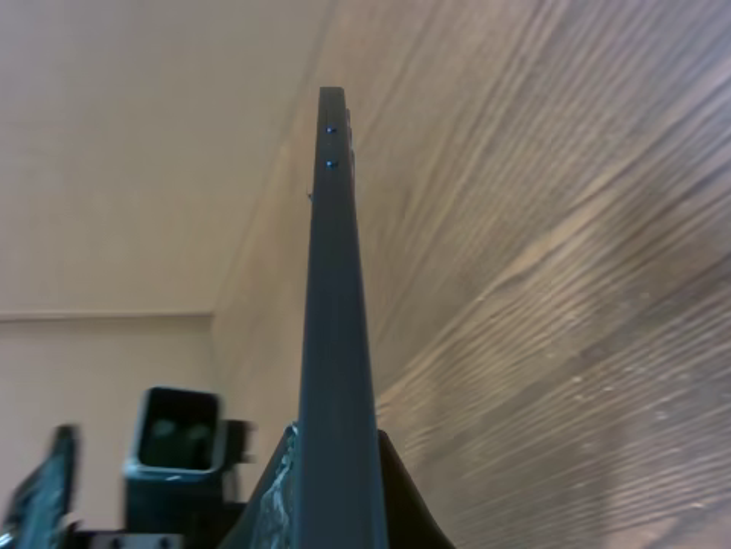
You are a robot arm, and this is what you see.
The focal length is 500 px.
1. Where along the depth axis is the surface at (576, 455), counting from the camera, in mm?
The z-distance from the camera to the surface at (576, 455) is 297 mm.
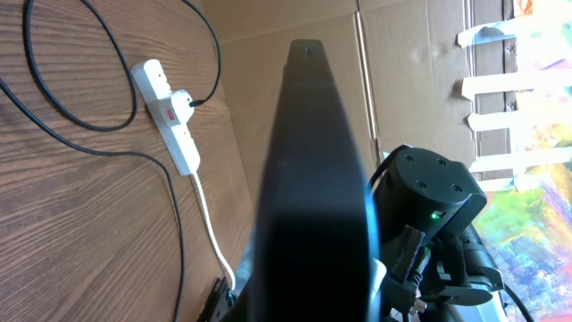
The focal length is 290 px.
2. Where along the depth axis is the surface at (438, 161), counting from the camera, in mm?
The z-distance from the camera to the surface at (438, 161) is 223 mm.
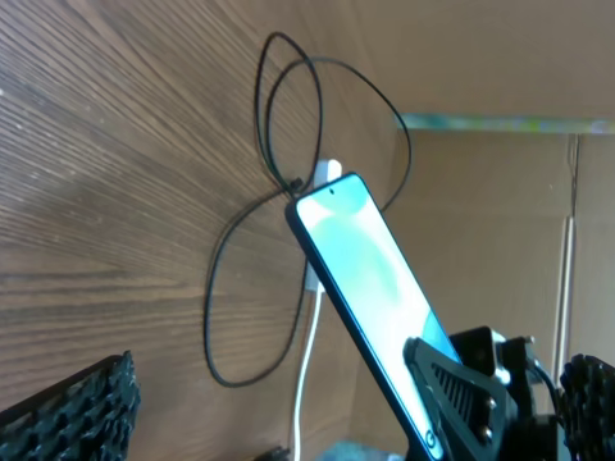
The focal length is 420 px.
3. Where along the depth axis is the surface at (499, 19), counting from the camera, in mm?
The z-distance from the camera to the surface at (499, 19) is 693 mm.
